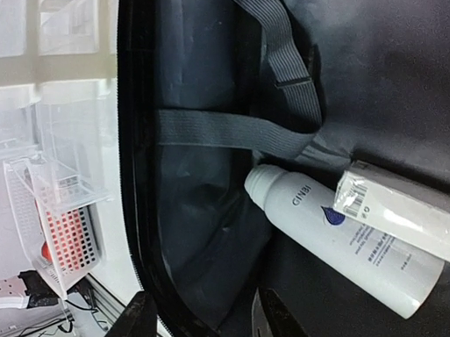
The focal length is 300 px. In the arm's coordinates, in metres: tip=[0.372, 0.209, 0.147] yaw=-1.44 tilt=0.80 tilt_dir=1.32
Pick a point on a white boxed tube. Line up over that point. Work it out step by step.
White boxed tube: at (420, 222)
Spot straight below the gripper: (329, 210)
Gap right in the picture: about 0.057 m
Gap up in the picture: about 0.006 m (as if seen from straight overhead; perspective puts the point's pixel below the landing spot)
Picture right, in the arm's axes = (cos(yaw), sin(yaw)) = (cos(-1.44), sin(-1.44)) = (0.130, -0.991)
Picture up, in the arm's axes = (-sin(yaw), cos(yaw)) = (0.991, 0.130)
Move = gap right * picture right + gap up * picture up = 0.057 * (0.130, -0.991) + 0.006 * (0.991, 0.130) = (0.013, -0.056) m
Target = tip + move = (0.372, 0.209) + (0.013, -0.056) = (0.385, 0.153) m
Distance to move = sqrt(0.013^2 + (-0.056)^2) = 0.057 m
Already lined up (within 0.02 m)? 0.057 >= 0.02, so no
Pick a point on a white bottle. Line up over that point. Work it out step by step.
White bottle: at (341, 244)
Spot straight below the gripper: (329, 210)
Gap right in the picture: about 0.013 m
Gap up in the picture: about -0.018 m
Picture right, in the arm's axes = (cos(yaw), sin(yaw)) = (cos(-1.44), sin(-1.44)) = (0.130, -0.991)
Picture up, in the arm's axes = (-sin(yaw), cos(yaw)) = (0.991, 0.130)
Move = gap right * picture right + gap up * picture up = 0.013 * (0.130, -0.991) + (-0.018) * (0.991, 0.130) = (-0.016, -0.015) m
Target = tip + move = (0.372, 0.209) + (-0.016, -0.015) = (0.356, 0.194) m
Distance to move = sqrt((-0.016)^2 + (-0.015)^2) = 0.022 m
Already lined up (within 0.02 m)? 0.022 >= 0.02, so no
